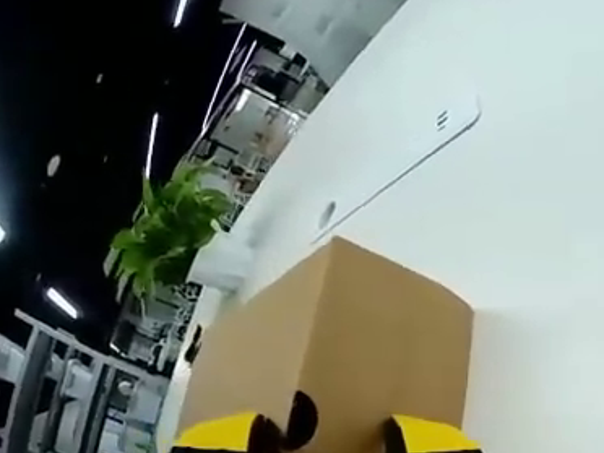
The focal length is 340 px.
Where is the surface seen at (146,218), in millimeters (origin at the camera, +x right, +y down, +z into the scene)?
(-365, -26, 751)

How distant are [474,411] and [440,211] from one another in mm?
147

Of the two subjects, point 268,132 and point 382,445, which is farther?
point 268,132

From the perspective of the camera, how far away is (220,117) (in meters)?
6.097

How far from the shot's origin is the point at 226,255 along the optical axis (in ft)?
2.626

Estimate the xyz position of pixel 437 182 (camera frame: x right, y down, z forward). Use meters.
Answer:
(0.108, -0.037, 0.260)

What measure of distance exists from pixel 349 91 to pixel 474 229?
569 mm

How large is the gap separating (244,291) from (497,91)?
652 mm

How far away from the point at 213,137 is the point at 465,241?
6421 millimetres

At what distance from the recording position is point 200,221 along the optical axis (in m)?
0.755

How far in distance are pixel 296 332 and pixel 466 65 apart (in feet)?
1.011

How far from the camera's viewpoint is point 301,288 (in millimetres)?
145

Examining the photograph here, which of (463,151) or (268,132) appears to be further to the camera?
(268,132)

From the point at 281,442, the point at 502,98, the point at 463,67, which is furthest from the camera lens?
the point at 463,67

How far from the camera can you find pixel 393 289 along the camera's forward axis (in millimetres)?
144

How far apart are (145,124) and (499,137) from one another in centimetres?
497.9

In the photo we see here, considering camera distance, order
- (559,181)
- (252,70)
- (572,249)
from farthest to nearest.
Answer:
(252,70), (559,181), (572,249)

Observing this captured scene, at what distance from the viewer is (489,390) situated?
13.4 cm

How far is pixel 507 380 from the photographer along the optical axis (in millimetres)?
128

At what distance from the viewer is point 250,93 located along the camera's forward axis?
5.995 meters

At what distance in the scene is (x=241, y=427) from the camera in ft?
0.308

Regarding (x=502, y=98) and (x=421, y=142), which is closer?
(x=502, y=98)

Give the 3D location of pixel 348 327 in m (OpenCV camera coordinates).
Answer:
(0.018, 0.038, 0.126)
